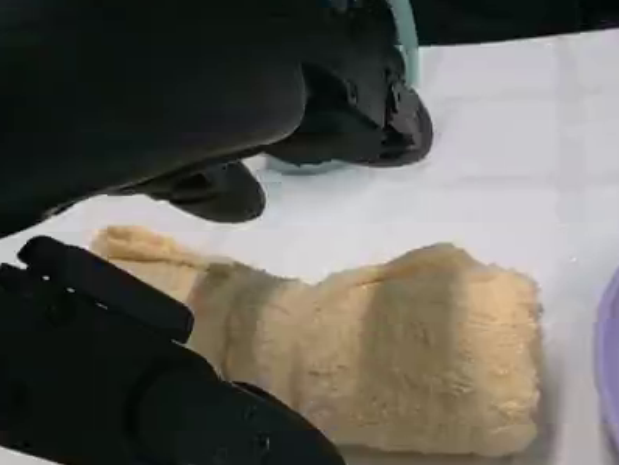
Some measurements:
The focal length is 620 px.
Does the gap between the lens and the towel at (x=384, y=349) exceed 20 cm? Return a boolean.
false

Does the gap between the lens and the spot at (x=378, y=182) exceed 15 cm? Return a boolean.
true

Does the gap between the lens and the spot at (x=464, y=115) exceed 80 cm? Return a boolean.
false

Does the gap between the lens and the spot at (x=552, y=304) exceed 50 cm? Return a boolean.
false

